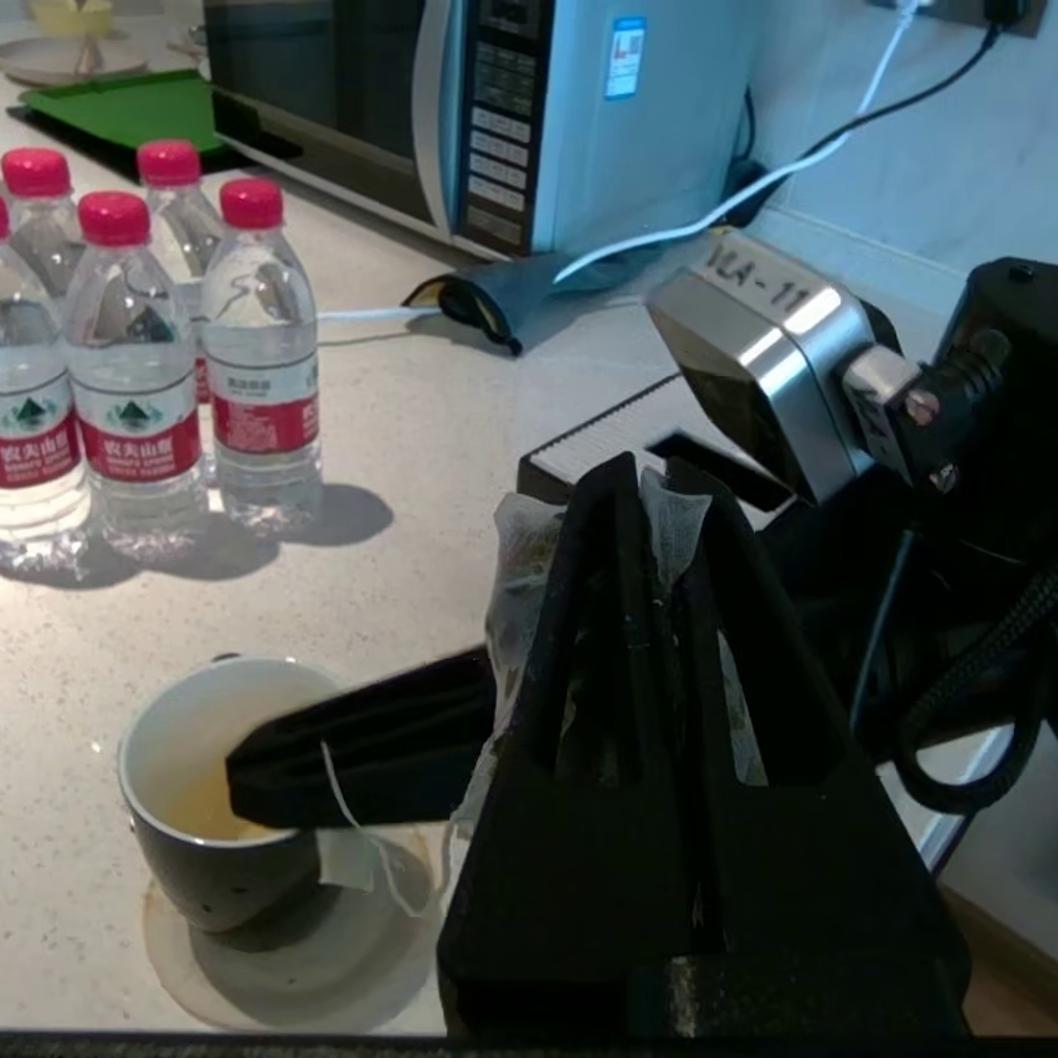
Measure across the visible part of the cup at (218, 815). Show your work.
Real size ≈ 10.4 cm
Edges: (206, 930), (235, 657)
Size in pixels = √((235 − 206)² + (930 − 657)²) = 275 px
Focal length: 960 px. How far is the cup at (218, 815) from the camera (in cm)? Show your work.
Distance = focal length × real size / size in pixels = 960 × 10.4 / 275 = 36.3 cm
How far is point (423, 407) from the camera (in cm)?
72.9
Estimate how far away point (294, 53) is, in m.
0.924
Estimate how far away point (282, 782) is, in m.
0.301
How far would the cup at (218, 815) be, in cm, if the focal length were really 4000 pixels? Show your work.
Distance = focal length × real size / size in pixels = 4000 × 10.4 / 275 = 151.3 cm
